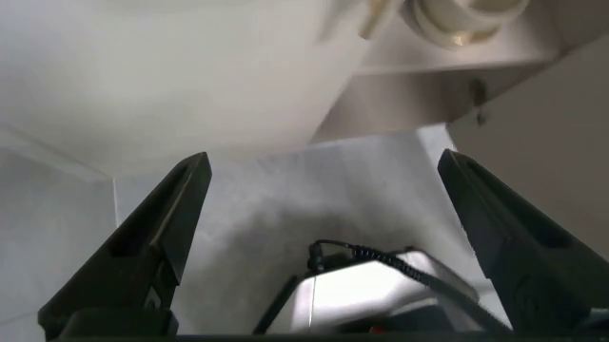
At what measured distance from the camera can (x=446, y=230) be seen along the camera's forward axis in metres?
0.84

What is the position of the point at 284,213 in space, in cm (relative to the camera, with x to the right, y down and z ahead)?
(-4.5, 9.6, 75.4)

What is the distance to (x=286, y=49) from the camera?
282mm

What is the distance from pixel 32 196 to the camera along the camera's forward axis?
42.3cm

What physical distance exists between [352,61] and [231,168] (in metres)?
0.48

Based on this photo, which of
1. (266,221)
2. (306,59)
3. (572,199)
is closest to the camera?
(306,59)

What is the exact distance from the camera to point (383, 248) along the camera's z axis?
79.7 centimetres

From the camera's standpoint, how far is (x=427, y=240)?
82.6 centimetres

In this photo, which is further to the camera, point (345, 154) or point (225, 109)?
point (345, 154)

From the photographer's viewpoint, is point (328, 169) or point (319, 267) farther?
point (328, 169)

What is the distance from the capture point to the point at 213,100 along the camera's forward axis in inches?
13.66

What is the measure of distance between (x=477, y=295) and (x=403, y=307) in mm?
165

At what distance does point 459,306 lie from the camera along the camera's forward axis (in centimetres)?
55.2

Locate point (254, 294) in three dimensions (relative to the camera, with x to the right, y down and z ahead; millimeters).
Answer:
(-110, 278, 708)

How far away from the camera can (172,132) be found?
1.348 ft

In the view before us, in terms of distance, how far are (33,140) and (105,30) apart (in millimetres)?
224

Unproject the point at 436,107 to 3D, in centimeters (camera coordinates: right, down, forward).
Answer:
(33.4, -16.5, 77.1)

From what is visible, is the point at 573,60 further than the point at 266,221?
No

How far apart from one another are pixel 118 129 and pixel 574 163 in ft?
2.32

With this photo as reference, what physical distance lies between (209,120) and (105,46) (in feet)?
0.57

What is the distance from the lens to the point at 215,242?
707mm

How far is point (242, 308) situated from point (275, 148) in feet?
1.23

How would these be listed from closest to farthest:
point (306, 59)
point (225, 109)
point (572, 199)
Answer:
point (306, 59) → point (225, 109) → point (572, 199)
